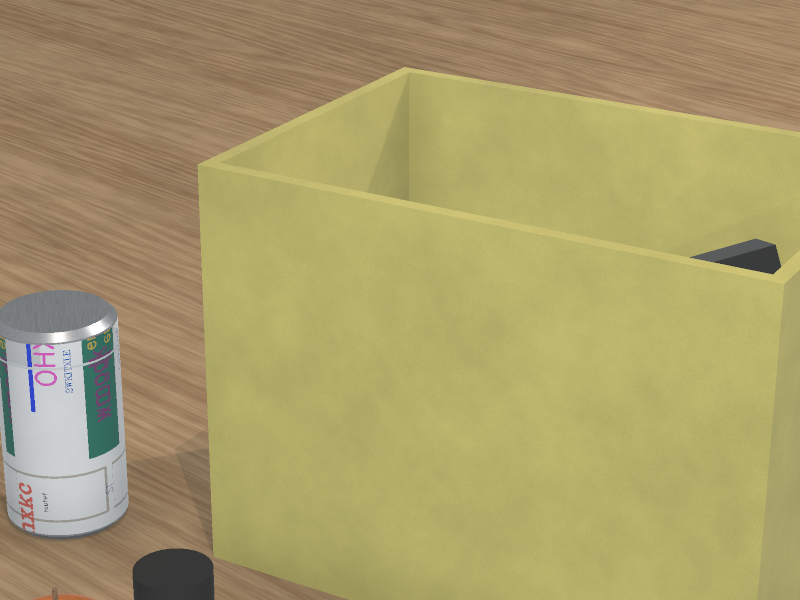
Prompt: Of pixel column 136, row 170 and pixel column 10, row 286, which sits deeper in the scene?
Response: Pixel column 136, row 170, it's more distant.

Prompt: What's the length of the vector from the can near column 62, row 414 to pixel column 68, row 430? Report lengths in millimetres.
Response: Somewhere around 10 millimetres.

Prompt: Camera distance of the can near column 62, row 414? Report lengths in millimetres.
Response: The camera is 1015 millimetres from the can near column 62, row 414.

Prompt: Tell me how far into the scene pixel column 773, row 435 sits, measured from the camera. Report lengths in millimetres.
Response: The depth is 836 millimetres.

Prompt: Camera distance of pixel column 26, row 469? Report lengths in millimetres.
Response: That's 1031 millimetres.

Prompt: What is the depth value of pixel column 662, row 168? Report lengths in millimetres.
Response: The depth is 1034 millimetres.

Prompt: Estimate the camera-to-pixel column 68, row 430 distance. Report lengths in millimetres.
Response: Depth: 1019 millimetres.

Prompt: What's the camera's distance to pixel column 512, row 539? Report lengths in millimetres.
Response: It's 924 millimetres away.

